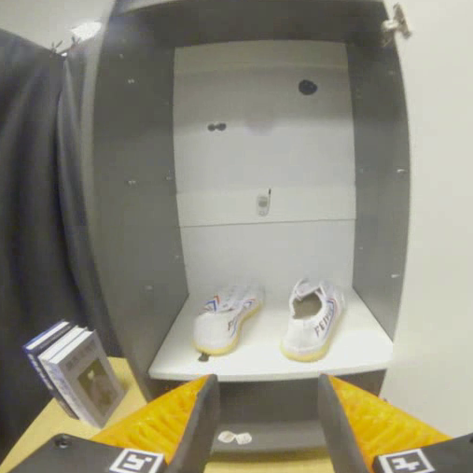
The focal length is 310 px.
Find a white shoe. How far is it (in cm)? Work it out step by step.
Location: (316, 298)
Edges: (291, 317), (335, 324)
Size in the image = √((335 − 291)² + (324 − 317)²) = 45 px
Actual size ≈ 6.4 cm
Distance = focal length × actual size ÷ size in the image = 310 × 6.4 ÷ 45 = 44.1 cm
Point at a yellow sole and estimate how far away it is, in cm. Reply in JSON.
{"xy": [213, 352], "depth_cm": 38.4}
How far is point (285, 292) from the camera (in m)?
0.64
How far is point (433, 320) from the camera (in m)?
0.29
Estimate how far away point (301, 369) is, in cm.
36.5
